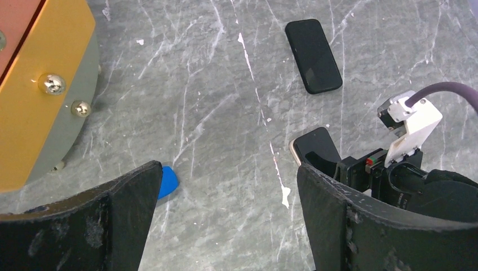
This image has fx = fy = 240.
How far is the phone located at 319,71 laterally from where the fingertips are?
156 mm right.

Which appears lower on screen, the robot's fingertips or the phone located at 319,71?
The robot's fingertips.

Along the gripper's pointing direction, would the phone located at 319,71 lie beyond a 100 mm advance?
Yes.

